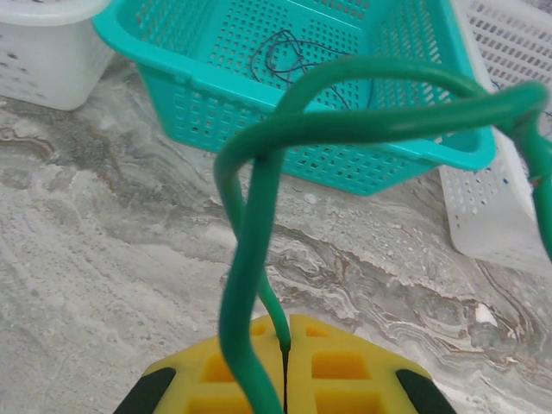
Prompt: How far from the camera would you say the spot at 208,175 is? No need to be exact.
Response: About 27 centimeters from the camera.

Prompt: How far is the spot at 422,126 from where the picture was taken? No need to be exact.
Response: 4 centimeters.

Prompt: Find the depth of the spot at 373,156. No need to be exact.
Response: Close to 24 centimeters.

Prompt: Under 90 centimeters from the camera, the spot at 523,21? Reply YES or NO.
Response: YES

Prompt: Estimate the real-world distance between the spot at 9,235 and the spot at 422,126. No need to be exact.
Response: ~25 centimeters

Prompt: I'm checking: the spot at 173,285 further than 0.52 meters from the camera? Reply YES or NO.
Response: NO

